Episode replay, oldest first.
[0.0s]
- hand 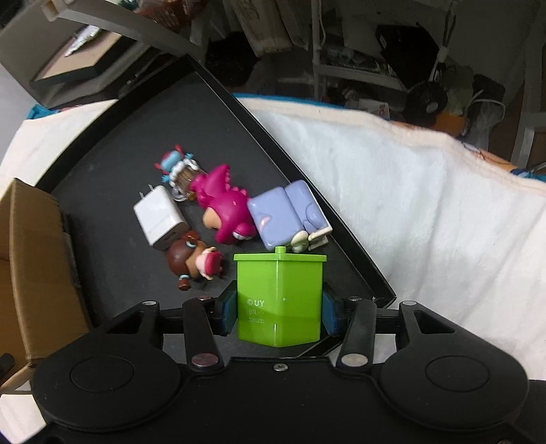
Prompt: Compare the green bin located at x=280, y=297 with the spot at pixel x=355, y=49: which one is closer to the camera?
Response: green bin located at x=280, y=297

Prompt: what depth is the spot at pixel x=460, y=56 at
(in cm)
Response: 42.7

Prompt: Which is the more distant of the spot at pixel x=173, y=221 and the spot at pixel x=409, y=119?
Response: spot at pixel x=409, y=119

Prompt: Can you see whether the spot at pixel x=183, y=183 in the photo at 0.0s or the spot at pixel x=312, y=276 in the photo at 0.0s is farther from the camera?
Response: spot at pixel x=183, y=183 in the photo at 0.0s

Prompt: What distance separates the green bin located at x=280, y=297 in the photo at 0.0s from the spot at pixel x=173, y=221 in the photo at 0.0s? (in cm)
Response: 12.7

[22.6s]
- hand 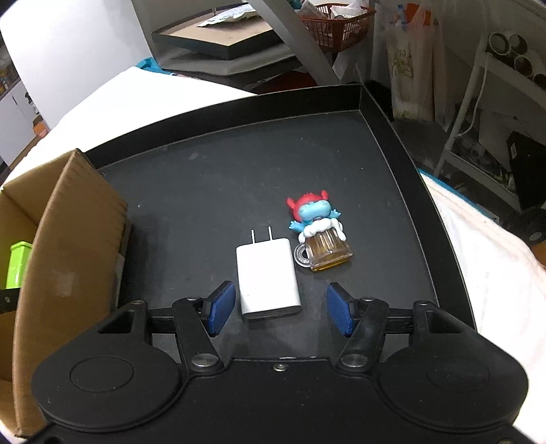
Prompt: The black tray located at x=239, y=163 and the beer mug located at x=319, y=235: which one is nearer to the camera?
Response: beer mug

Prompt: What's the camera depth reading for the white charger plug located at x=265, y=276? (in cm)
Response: 15.3

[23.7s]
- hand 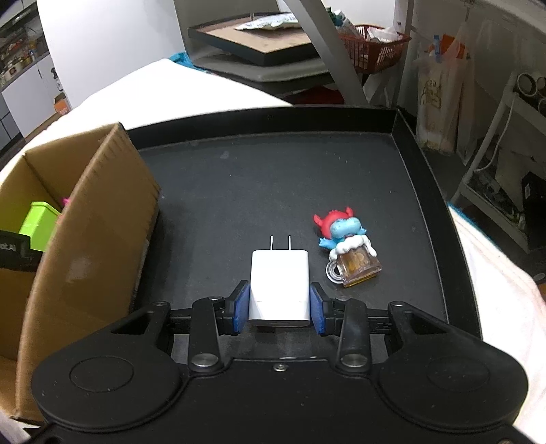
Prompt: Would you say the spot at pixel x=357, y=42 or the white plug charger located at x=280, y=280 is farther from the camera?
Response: spot at pixel x=357, y=42

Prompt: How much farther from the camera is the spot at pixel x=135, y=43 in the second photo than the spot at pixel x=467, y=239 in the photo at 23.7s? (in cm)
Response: 89.3

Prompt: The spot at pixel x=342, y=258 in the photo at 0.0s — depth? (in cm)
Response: 18.7

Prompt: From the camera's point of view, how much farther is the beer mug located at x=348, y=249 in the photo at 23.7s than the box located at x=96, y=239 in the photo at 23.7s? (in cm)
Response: 4.1

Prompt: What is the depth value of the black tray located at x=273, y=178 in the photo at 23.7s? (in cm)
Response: 22.8

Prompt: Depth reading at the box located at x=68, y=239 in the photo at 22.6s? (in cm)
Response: 11.8

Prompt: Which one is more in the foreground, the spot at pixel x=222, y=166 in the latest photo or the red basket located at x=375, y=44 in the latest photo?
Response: spot at pixel x=222, y=166 in the latest photo

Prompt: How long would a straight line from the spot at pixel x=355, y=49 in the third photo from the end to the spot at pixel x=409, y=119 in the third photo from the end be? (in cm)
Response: 21.5

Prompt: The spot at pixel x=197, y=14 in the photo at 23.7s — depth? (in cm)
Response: 56.2

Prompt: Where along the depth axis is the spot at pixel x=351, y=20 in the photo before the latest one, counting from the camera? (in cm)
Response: 36.0

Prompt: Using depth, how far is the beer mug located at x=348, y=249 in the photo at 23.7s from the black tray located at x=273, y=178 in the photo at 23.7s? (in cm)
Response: 10.1

